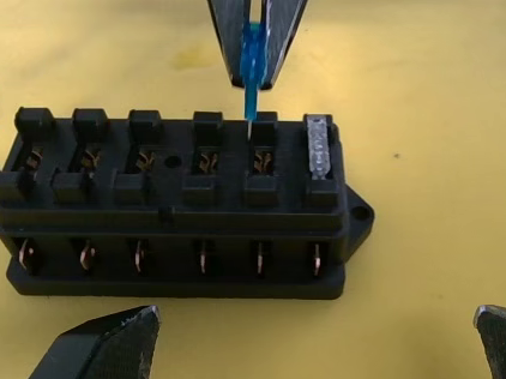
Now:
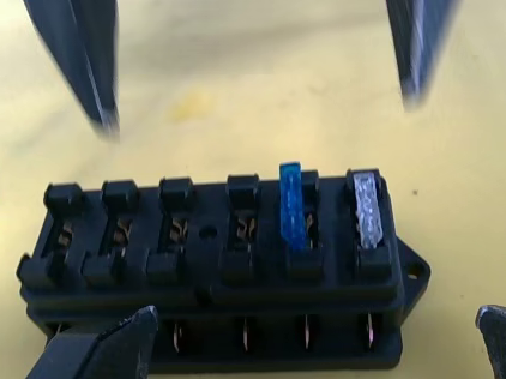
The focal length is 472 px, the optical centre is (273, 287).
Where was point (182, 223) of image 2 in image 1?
[149, 154]
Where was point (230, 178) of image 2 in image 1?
[196, 114]
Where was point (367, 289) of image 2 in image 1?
[316, 217]
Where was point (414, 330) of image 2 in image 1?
[359, 269]
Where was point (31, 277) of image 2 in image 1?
[1, 189]
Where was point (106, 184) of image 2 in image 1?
[76, 111]
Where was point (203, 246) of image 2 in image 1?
[167, 173]
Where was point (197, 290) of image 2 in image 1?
[160, 210]
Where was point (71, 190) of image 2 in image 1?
[42, 114]
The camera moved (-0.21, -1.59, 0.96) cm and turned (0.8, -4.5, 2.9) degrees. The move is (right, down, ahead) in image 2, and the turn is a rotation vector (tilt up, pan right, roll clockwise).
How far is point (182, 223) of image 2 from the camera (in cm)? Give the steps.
Match in image 1: (149, 154)
Lens distortion: small
Without the rotation = (149, 154) rotated by (-0.8, 4.5, -2.9) degrees = (182, 169)
Parallax in y = 169 - 223 = -54 px
Pixels from centre = 169 - 287 = -118 px
Depth = (focal length × move down - pixels from centre × move ahead) / parallax = (472 × (-1.59) - (-118) × 0.96) / (-54) = (-750.48 - (-113.28)) / (-54) = -637.2 / (-54) = 11.8 cm
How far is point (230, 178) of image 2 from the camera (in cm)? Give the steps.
Match in image 1: (196, 114)
Lens distortion: small
Without the rotation = (196, 114) rotated by (-0.8, 4.5, -2.9) degrees = (226, 126)
Parallax in y = 126 - 178 = -52 px
Pixels from centre = 126 - 287 = -161 px
Depth = (focal length × move down - pixels from centre × move ahead) / parallax = (472 × (-1.59) - (-161) × 0.96) / (-52) = (-750.48 - (-154.56)) / (-52) = -595.92 / (-52) = 11.5 cm
